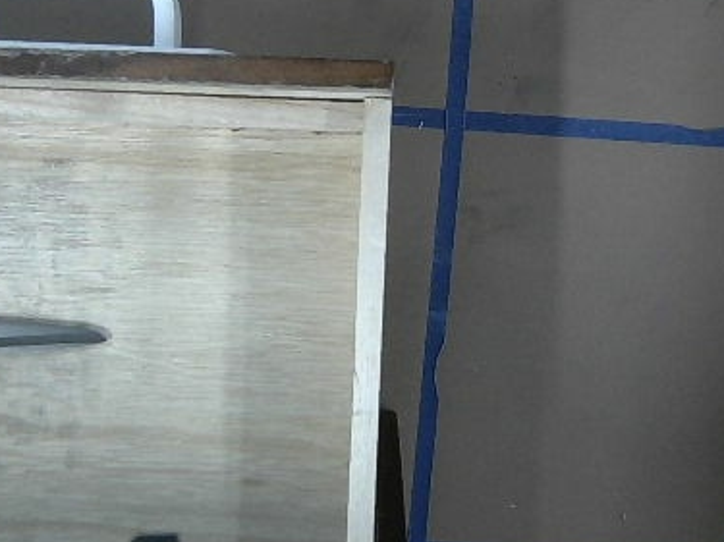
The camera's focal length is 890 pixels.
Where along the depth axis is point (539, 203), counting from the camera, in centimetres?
About 45.9 centimetres

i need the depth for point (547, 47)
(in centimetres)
About 44.0 centimetres

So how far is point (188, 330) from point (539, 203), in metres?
About 0.199 metres

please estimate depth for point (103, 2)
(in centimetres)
About 44.0 centimetres

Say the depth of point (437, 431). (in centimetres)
About 49.0 centimetres

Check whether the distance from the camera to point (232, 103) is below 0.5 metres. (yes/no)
Yes

